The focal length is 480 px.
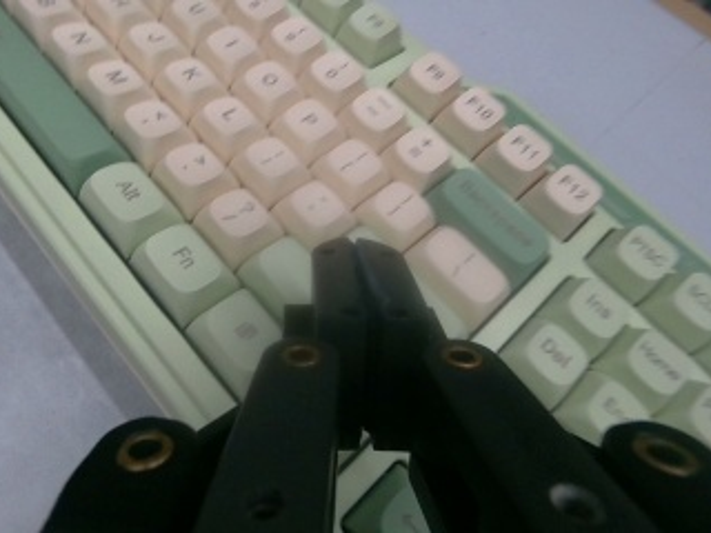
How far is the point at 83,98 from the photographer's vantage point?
5.17 inches

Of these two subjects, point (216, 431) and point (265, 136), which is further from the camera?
point (265, 136)

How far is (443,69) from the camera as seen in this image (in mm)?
160

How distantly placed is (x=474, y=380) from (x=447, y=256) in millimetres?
65

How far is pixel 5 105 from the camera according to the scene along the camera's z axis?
0.125 meters

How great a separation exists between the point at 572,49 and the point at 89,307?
0.271 meters

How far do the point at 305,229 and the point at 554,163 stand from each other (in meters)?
0.084

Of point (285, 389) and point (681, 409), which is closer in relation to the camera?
point (285, 389)

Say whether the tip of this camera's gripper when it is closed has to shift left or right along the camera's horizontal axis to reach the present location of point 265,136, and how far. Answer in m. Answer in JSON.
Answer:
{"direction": "left", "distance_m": 0.025}

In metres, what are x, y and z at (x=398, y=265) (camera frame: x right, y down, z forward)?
(0.008, 0.000, 0.095)

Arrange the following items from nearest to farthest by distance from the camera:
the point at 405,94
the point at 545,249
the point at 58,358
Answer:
the point at 58,358 → the point at 545,249 → the point at 405,94

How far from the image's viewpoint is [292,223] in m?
0.126

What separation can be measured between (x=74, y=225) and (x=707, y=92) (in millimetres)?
327

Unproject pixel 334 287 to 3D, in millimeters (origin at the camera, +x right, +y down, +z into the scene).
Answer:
(-4, 4, 87)

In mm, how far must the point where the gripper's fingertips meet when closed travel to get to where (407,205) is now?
38

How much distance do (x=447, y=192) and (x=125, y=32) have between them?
4.32 inches

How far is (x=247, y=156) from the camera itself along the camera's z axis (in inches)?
5.11

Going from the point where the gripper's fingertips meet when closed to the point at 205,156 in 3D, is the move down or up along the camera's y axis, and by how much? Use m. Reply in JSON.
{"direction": "up", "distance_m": 0.038}

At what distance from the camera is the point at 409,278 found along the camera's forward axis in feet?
0.297

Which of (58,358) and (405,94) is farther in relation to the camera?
(405,94)

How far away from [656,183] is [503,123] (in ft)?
0.377

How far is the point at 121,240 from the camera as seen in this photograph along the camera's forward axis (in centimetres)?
11.4

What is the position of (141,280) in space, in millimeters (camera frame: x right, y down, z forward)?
(-53, 4, 114)

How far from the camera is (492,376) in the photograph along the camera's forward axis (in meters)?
0.070

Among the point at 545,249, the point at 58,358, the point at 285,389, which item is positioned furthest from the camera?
the point at 545,249

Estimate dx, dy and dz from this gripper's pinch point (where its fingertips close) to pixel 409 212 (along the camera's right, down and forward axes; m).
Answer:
(0.016, -0.024, 0.022)

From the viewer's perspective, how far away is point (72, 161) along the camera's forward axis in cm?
11.6
